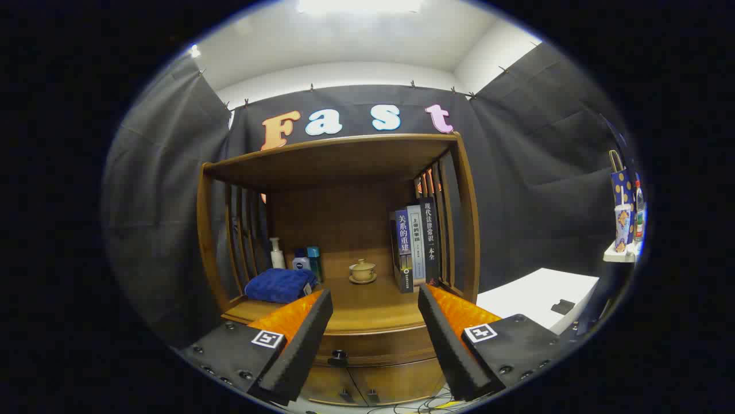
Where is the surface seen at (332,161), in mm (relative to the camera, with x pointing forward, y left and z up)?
(436, 97, 147)

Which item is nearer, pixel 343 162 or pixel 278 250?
pixel 343 162

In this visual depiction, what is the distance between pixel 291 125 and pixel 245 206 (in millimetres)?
760

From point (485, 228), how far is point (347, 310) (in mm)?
991

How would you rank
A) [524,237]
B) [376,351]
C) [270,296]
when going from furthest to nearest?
[524,237] > [270,296] > [376,351]

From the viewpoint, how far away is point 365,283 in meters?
0.586

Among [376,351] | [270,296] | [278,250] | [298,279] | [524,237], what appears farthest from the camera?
[524,237]

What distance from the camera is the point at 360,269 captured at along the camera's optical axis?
0.570 meters

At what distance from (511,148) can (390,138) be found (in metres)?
1.368

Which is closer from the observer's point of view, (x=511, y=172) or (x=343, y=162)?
(x=343, y=162)

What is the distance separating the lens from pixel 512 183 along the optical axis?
106.1 centimetres

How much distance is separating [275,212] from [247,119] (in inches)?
36.91

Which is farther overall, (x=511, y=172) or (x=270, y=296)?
(x=511, y=172)

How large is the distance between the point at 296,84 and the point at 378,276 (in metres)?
1.595

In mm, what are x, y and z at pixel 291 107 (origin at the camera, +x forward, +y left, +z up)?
(974, 541, 814)

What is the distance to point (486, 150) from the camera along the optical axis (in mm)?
1083

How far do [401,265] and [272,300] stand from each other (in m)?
0.361

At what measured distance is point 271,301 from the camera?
1.317 ft

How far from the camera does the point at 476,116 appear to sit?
111.5 cm

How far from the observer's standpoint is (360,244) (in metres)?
0.689

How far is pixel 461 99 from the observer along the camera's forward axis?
112.4 cm

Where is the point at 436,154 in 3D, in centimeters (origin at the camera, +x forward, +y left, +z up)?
(43.2, -15.9, 17.3)

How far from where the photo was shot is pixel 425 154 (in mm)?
438
